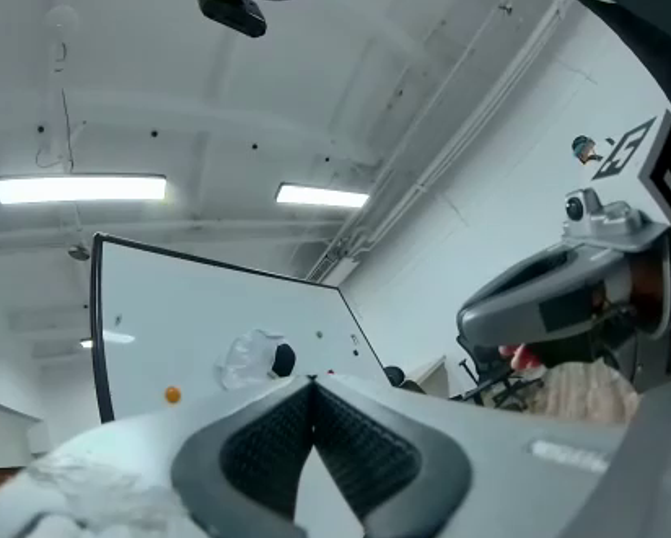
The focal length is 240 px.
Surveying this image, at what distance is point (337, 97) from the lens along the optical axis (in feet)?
8.338

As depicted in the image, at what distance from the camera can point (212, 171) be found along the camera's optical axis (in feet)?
8.150

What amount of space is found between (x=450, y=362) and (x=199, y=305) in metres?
3.901

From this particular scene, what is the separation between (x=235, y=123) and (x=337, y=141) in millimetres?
1423

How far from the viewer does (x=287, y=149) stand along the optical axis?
2.793 metres

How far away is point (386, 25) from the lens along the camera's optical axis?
199.9 centimetres

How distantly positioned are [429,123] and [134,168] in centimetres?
391.2

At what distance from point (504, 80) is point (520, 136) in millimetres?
777

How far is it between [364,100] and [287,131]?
3.625 feet

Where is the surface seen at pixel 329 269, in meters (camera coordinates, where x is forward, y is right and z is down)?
(4.533, -0.101, 0.018)

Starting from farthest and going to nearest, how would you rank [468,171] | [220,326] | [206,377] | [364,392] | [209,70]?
[468,171] > [209,70] > [220,326] > [206,377] > [364,392]

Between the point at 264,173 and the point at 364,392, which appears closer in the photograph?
the point at 364,392

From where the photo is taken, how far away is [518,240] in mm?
2876

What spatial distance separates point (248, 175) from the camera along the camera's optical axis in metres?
2.798

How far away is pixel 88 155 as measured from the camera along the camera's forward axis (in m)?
1.514

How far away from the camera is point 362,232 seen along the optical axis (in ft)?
13.777

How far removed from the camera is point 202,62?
5.023 ft

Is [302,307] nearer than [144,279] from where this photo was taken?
No

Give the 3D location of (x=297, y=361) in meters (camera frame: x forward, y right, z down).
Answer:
(0.750, -0.116, 0.292)

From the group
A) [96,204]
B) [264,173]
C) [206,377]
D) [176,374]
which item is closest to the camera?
[176,374]

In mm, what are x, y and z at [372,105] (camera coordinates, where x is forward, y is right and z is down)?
(2861, 536, -2149)

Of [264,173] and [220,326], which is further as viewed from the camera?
[264,173]

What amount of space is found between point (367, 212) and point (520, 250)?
232.5 centimetres
